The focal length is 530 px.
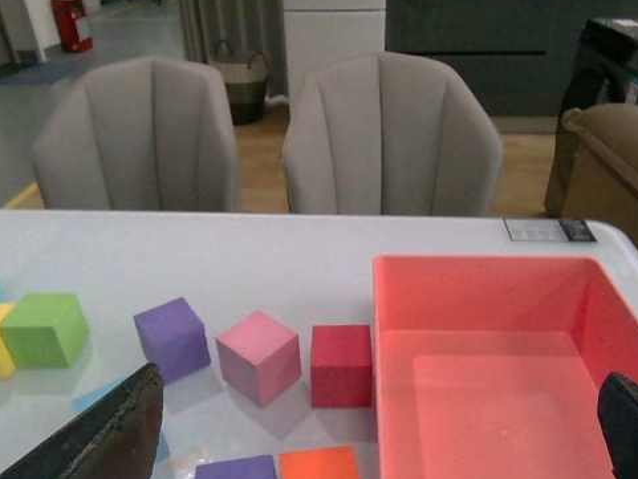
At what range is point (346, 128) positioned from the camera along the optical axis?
3.646 feet

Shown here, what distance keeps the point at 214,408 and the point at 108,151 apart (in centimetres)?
89.5

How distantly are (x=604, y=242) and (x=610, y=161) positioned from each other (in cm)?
74.5

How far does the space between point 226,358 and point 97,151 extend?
2.919ft

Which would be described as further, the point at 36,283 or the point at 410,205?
the point at 410,205

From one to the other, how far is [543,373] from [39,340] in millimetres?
552

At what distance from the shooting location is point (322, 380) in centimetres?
51.4

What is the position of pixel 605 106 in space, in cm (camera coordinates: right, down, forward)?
(85.0, -39.4, 155.1)

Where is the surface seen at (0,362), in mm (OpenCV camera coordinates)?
(-347, 135, 576)

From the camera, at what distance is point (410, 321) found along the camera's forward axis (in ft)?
2.042

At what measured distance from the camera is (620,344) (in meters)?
0.504

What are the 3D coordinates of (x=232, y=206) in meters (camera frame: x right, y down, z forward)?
(-0.189, -0.072, 1.177)

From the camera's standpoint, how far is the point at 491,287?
1.938ft

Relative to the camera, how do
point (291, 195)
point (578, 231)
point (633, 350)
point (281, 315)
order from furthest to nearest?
point (291, 195) → point (578, 231) → point (281, 315) → point (633, 350)

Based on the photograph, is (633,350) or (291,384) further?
(291,384)

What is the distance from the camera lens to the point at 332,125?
1109mm

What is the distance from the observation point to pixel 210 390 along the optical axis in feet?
1.851

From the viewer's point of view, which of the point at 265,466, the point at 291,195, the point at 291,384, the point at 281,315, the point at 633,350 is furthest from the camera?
the point at 291,195

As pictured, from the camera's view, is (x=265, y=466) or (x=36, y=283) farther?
(x=36, y=283)

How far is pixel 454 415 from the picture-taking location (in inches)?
20.27

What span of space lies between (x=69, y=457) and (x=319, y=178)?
104.4 cm

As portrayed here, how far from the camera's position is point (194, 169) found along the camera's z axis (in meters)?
1.203

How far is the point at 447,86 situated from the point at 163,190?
687mm
